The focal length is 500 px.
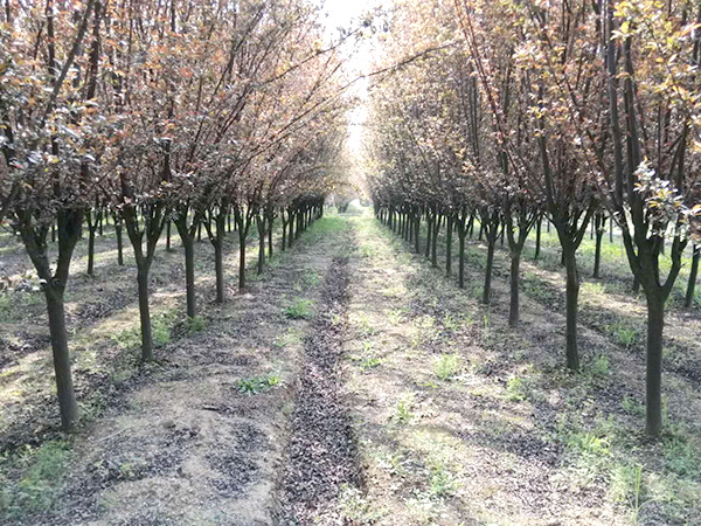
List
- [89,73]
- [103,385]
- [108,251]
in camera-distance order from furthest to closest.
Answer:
[108,251] → [103,385] → [89,73]

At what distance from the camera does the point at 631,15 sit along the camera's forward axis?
12.5 ft

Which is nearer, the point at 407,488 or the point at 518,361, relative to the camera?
the point at 407,488

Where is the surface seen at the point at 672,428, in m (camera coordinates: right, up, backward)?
(3.92, -2.01, -6.04)

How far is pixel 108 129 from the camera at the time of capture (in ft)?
14.7

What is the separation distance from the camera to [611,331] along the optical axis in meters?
10.5

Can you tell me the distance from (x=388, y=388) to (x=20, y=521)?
460 centimetres

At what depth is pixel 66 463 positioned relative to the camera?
201 inches

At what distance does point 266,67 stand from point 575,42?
4696 millimetres

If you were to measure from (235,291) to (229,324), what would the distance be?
379 centimetres

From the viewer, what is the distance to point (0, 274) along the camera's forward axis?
12125 millimetres

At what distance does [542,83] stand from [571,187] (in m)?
1.63

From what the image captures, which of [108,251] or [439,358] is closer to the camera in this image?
[439,358]

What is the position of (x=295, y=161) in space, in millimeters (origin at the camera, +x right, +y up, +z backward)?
(-1692, 3081, -15125)

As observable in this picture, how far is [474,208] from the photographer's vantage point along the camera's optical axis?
12961mm

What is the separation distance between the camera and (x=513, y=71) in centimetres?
875

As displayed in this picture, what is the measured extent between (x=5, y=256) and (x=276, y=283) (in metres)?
11.4

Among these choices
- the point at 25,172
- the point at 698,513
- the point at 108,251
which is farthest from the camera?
the point at 108,251

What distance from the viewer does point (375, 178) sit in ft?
105

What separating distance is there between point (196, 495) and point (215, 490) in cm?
18

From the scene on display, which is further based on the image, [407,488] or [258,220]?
[258,220]

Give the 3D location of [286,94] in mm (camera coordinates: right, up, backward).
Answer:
(-1146, 3039, -8930)

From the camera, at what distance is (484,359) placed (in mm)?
8695
